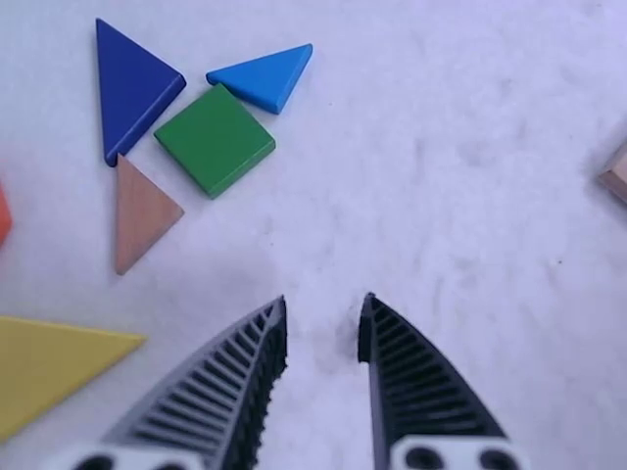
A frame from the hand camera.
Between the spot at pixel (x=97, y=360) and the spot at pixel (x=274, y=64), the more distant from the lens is the spot at pixel (x=274, y=64).
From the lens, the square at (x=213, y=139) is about 18.3 cm away.
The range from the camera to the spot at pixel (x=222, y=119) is 18.5 cm.
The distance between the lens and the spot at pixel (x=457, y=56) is 20.1 cm.
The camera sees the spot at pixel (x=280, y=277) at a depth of 17.9 cm.
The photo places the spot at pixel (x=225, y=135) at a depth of 18.4 cm.
